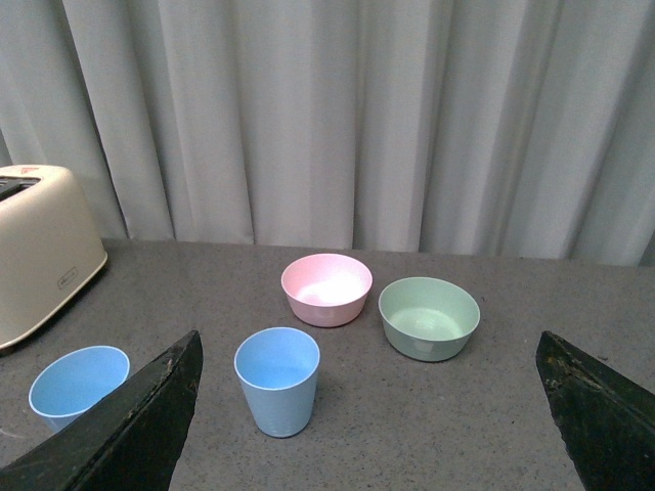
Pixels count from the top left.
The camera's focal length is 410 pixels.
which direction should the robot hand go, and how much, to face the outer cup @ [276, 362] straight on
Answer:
left: 60 millimetres / down: 234 millimetres
